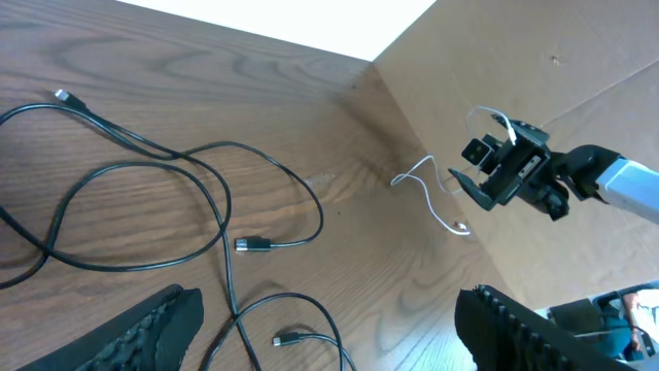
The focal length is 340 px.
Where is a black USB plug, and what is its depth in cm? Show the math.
Location: (250, 243)
Opposite edges: (235, 244), (271, 244)
Size in the image = 271 − 235 = 36 px
Real size ≈ 4.4 cm
Depth = focal length × real size ÷ size in the image = 340 × 4.4 ÷ 36 = 41.6 cm
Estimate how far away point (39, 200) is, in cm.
27.2
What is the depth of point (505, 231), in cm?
87.6
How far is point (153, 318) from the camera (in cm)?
8.1
